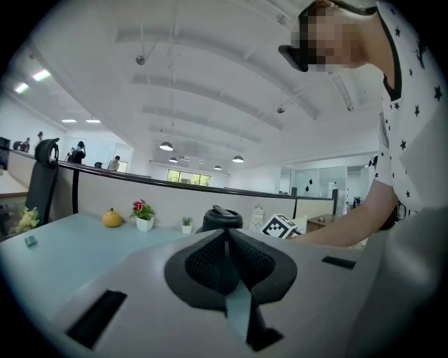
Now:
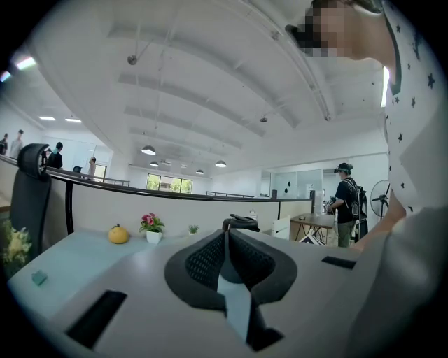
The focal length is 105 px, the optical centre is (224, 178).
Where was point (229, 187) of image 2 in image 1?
[247, 184]
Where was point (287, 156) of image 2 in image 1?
[308, 151]
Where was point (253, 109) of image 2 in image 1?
[270, 100]
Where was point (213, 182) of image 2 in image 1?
[231, 178]
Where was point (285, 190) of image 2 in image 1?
[306, 188]
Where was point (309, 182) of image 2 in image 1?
[331, 180]
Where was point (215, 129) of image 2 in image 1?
[231, 124]
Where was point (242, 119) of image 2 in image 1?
[259, 112]
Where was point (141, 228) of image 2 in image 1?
[132, 214]
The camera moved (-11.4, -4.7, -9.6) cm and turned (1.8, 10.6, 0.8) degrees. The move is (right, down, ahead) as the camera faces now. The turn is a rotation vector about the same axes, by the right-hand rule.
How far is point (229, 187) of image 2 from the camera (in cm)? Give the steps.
Match in image 1: (247, 184)
Lens distortion: small
Corrected for the turn = (247, 184) rotated by (-1.8, -10.6, -0.8) degrees = (227, 187)
Parallax in x = 227 - 229 = -2 px, too small to triangulate
Estimated depth ~ 583.4 cm
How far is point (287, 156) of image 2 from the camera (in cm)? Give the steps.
Match in image 1: (308, 151)
Lens distortion: too large to triangulate
Estimated depth ~ 348.7 cm
